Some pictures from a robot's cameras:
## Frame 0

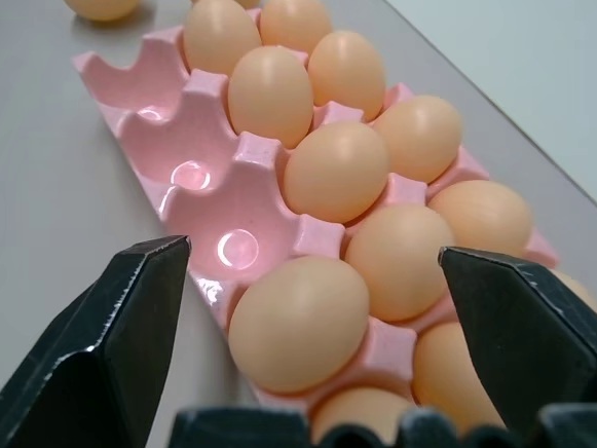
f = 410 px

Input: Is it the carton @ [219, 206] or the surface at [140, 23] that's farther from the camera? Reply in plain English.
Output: The surface at [140, 23] sits farther back.
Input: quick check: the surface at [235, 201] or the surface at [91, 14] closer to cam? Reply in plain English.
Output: the surface at [235, 201]
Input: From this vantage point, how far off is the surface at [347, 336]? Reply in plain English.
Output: Around 126 mm.
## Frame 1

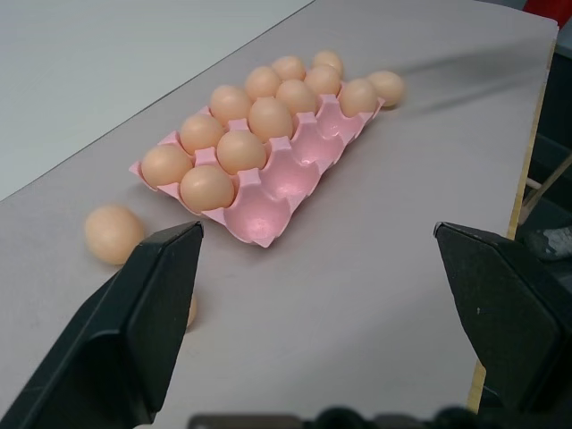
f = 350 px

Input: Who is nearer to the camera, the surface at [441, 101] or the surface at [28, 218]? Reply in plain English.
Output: That's the surface at [28, 218].
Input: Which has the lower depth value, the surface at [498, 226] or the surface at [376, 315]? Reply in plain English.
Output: The surface at [376, 315], it seems.
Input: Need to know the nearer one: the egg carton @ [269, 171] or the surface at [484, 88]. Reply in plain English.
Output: The egg carton @ [269, 171] sits closer.
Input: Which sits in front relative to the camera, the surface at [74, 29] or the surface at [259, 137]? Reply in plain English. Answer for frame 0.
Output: The surface at [259, 137], I think.
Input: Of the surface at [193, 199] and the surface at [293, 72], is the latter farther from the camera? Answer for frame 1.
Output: yes
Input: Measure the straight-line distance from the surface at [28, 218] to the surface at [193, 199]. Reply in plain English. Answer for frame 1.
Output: I'd say 140 mm.
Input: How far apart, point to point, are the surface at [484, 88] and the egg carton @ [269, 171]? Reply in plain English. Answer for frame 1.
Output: Around 307 mm.
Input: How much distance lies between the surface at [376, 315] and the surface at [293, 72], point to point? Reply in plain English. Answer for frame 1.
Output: Roughly 258 mm in a straight line.
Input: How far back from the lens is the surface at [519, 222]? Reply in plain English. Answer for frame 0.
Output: It's about 165 mm away.
